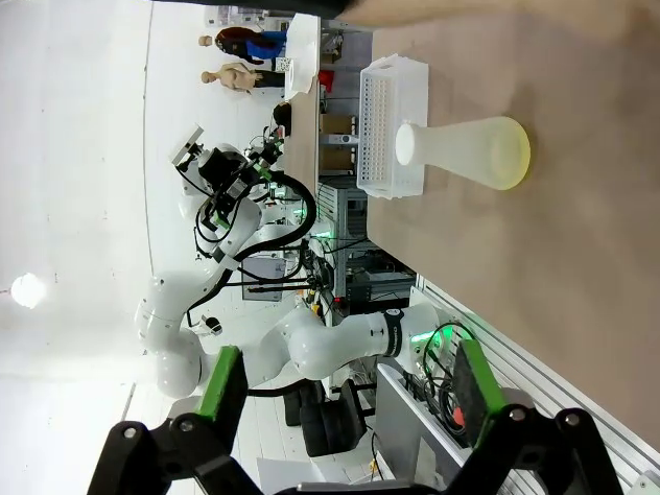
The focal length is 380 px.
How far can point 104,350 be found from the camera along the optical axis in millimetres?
3710

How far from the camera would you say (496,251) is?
533 millimetres

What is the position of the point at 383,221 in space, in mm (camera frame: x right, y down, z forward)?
(136, -65, 956)

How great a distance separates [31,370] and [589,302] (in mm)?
4629

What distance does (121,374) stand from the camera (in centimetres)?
342.8

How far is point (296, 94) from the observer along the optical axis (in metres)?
2.084

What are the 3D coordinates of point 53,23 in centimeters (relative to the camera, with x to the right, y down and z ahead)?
(-311.4, -253.2, 289.3)

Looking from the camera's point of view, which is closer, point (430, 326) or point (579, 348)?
point (579, 348)

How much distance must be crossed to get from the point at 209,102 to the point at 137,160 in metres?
0.974

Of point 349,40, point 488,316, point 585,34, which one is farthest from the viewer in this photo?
point 349,40

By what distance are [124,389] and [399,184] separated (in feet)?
11.812

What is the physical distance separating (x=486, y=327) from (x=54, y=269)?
453.5 cm

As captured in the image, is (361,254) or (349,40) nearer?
(361,254)

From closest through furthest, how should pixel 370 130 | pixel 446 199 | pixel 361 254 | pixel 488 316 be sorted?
pixel 488 316
pixel 446 199
pixel 370 130
pixel 361 254

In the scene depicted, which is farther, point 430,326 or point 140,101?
point 140,101

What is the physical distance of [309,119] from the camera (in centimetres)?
176.8

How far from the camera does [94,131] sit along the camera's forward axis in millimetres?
3386

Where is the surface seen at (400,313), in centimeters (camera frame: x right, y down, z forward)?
(18.0, 16.9, 95.0)

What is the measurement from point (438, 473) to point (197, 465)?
38.00 inches

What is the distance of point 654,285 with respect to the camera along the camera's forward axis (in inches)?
10.80

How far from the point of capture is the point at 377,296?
2.268 meters

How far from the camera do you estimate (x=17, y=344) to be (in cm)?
341.0

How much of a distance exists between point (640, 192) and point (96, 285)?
15.182 feet
